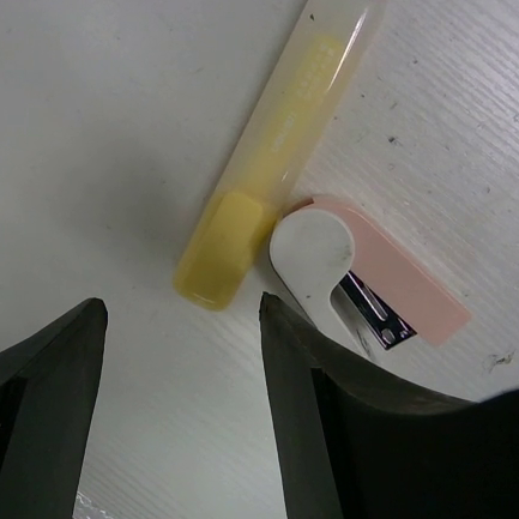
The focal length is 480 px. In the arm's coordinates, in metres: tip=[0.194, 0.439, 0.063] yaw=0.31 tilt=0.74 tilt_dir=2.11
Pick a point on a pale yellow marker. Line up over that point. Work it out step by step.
Pale yellow marker: pixel (338, 19)
Spot straight below the gripper: (197, 289)
Error right in the picture ≈ 0.046 m
Error up in the picture ≈ 0.088 m
Picture right, in the arm's axes = (cos(yaw), sin(yaw)) = (cos(0.31), sin(0.31)) = (0.952, 0.305)
Picture up, in the arm's axes = (-sin(yaw), cos(yaw)) = (-0.305, 0.952)
Move = error right · picture right + error up · picture up = 0.046 · (0.952, 0.305) + 0.088 · (-0.305, 0.952) = (0.017, 0.098) m
New position = tip + move = (0.194, 0.439) + (0.017, 0.098) = (0.211, 0.537) m
Distance to move = √(0.017² + 0.098²) = 0.099 m
Already lined up (within 0.02 m)? 0.099 ≥ 0.02, so no
